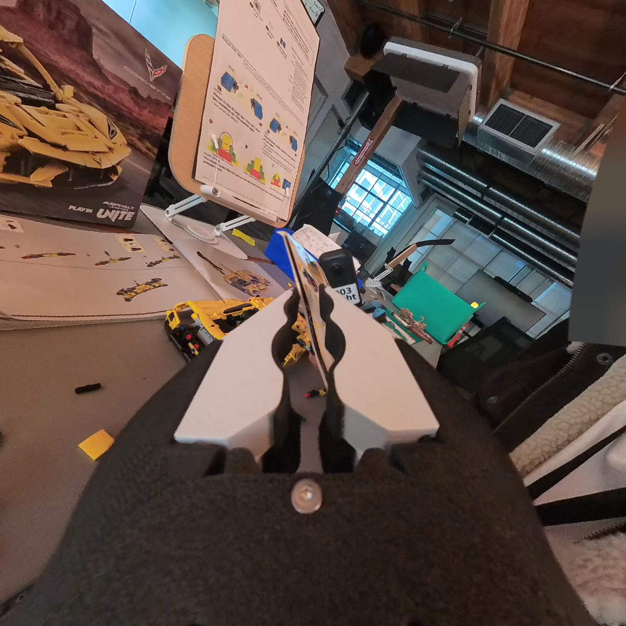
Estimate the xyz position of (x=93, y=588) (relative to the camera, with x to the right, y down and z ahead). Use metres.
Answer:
(-0.033, 0.041, 0.039)

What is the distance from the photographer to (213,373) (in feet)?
0.264

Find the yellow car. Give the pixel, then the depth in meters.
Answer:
(216, 318), 0.325 meters

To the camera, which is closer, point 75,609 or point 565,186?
point 75,609

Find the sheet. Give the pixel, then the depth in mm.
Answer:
[306, 305], 142 mm

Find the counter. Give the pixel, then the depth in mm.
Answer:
(40, 423), 186 mm

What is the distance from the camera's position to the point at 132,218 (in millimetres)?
460

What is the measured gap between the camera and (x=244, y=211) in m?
0.575

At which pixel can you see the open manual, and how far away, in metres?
[84, 271], 0.321 metres

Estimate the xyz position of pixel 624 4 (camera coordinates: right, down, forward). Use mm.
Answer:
(2433, -2412, 2051)

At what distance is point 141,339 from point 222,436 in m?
0.288

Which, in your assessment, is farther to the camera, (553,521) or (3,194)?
(3,194)

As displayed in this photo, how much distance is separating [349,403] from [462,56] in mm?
921

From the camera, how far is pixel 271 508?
0.157ft

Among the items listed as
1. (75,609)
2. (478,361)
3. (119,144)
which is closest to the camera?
(75,609)

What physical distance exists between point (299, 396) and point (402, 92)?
1.016 metres

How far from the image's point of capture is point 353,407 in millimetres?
71

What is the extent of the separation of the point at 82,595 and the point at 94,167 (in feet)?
1.623

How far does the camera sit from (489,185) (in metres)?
4.810

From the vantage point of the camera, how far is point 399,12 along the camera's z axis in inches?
108.13

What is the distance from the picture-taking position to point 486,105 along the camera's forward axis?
10.854ft
